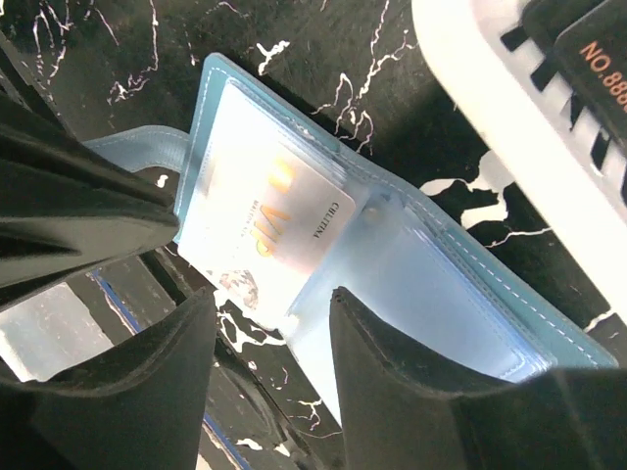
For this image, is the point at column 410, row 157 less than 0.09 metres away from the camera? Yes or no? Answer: no
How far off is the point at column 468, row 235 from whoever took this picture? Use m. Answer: 0.135 metres
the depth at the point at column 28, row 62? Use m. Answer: 0.213 metres
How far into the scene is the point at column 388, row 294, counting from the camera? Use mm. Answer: 146 millimetres
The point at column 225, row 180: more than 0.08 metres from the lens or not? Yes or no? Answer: yes
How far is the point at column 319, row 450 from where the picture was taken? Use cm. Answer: 25.0 centimetres
